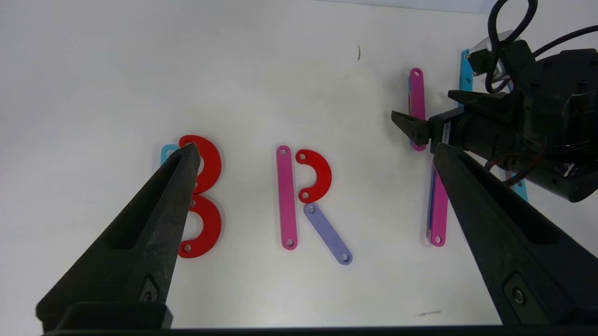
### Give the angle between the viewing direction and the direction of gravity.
Around 18°

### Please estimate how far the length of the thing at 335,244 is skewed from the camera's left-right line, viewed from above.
Around 54°

